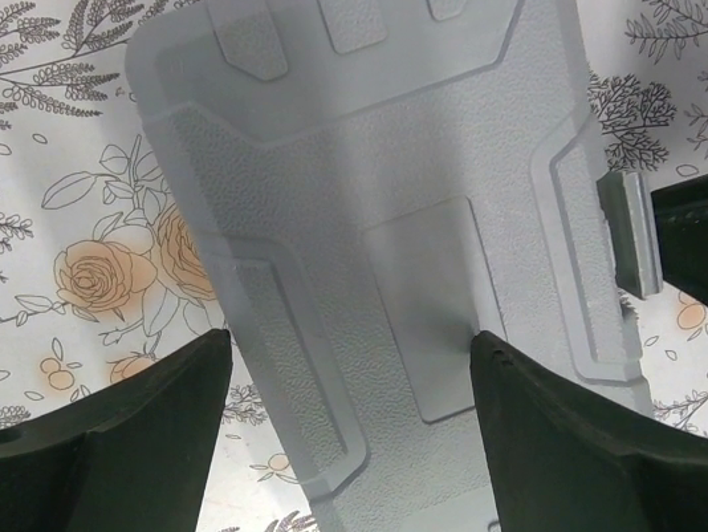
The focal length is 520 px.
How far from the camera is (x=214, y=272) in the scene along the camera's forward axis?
0.459 ft

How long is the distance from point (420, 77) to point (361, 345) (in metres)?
0.073

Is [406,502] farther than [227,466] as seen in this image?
No

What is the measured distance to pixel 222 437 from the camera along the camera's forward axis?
20.0cm

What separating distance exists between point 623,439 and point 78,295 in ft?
0.573

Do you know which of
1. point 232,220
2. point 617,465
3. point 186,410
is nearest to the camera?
point 617,465

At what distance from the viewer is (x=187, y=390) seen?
0.114 meters

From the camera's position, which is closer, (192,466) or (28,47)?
(192,466)

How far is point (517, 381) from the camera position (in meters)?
0.108

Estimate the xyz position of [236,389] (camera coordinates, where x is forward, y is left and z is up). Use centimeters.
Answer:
(19.6, 4.5, -4.7)

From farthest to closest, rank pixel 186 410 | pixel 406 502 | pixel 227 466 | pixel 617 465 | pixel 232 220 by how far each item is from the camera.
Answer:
1. pixel 227 466
2. pixel 406 502
3. pixel 232 220
4. pixel 186 410
5. pixel 617 465

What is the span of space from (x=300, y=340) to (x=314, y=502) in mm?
56

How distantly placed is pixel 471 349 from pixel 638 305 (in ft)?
0.326

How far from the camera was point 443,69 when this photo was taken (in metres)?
0.130

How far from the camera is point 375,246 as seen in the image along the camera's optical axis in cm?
13.9

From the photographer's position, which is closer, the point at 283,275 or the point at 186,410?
the point at 186,410

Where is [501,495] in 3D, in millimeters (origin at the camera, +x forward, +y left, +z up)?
(119, -35, -54)

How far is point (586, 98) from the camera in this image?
0.457ft

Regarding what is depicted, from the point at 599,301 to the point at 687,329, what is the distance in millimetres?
93

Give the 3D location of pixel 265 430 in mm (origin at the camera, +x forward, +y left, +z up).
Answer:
(202, 35, -65)

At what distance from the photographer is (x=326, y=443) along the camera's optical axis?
5.99 inches

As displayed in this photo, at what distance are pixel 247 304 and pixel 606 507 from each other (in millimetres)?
99

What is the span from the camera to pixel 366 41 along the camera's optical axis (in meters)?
0.127
